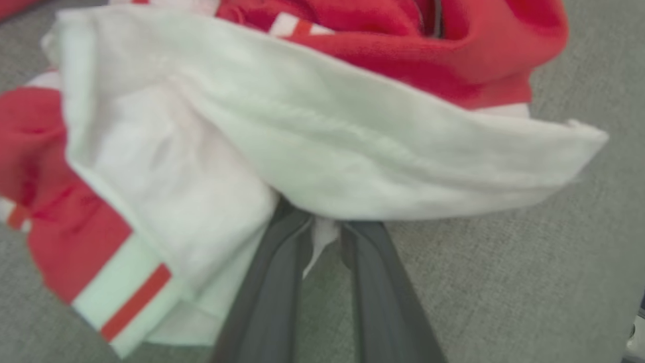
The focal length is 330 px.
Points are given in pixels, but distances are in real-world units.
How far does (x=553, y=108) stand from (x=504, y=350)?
0.097 m

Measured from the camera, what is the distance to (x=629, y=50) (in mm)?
144

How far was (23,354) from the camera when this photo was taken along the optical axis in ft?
0.310

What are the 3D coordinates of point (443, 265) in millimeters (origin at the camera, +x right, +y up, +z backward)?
(43, -30, -120)

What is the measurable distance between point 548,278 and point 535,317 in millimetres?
16

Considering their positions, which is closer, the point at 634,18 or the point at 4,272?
the point at 4,272

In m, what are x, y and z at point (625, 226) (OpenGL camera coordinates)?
(0.132, -0.020, -0.142)

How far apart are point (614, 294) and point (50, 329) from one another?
0.210 metres

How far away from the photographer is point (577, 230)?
135mm

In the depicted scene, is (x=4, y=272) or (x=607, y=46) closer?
(x=4, y=272)

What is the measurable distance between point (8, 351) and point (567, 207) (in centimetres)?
20.2

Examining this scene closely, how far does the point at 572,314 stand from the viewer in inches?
5.31

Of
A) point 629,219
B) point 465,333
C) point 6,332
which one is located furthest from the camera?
point 629,219

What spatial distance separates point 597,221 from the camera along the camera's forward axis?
13.8 centimetres

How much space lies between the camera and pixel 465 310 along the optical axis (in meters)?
0.122

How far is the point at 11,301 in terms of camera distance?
9.4 centimetres

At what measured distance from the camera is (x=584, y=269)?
136 mm
